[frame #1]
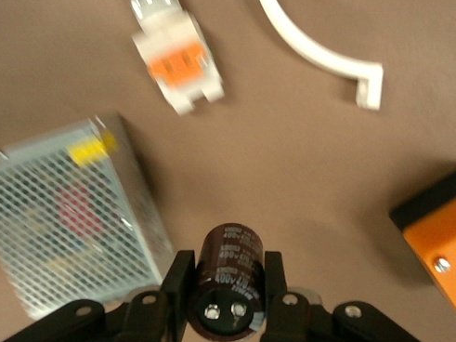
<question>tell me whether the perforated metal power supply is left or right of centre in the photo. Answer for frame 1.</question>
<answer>left</answer>
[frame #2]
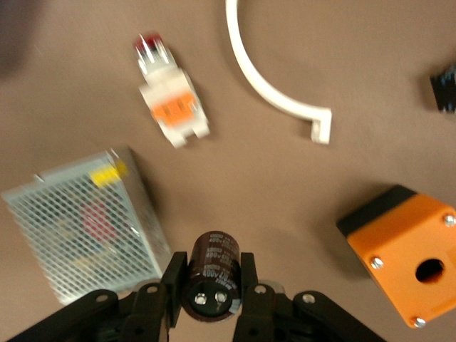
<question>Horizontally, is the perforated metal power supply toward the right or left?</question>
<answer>left</answer>
